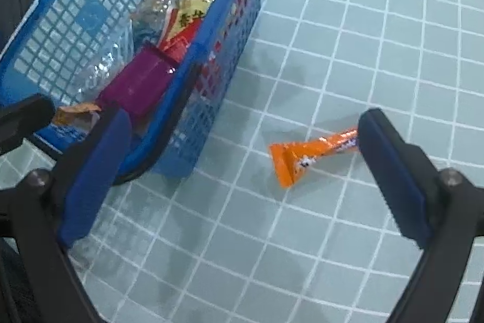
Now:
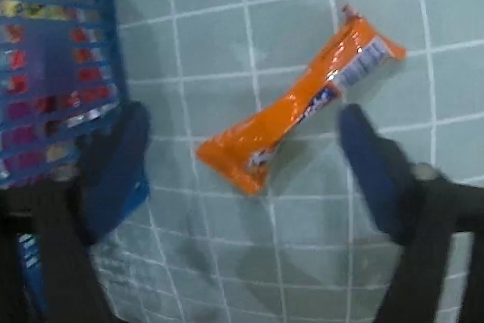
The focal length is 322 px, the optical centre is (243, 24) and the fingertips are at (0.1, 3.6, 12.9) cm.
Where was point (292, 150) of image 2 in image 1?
[311, 177]
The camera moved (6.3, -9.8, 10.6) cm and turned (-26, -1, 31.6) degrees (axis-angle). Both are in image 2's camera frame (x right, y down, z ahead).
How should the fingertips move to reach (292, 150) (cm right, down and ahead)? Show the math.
In image 1: (311, 177)
Lens distortion: noticeable, but triangulation still works here
Without the rotation = (311, 177) rotated by (26, 1, -31.6) degrees = (339, -27)
Parallax in y = -27 − 150 = -177 px
Pixels from centre = -27 − 24 = -51 px
Depth = (focal length × move down − pixels from centre × move ahead) / parallax = (322 × (-9.8) − (-51) × 10.6) / (-177) = (-3155.6 − (-540.6)) / (-177) = -2615 / (-177) = 14.8 cm
Right of the camera ≈ 2.4 cm
Down from the camera ≈ 6.2 cm
From the fingertips = (right, down, depth) − fingertips = (2.4, 6.2, 14.8) − (0.1, 3.6, 12.9) = (2.3, 2.6, 1.9) cm
Between the fingers? no
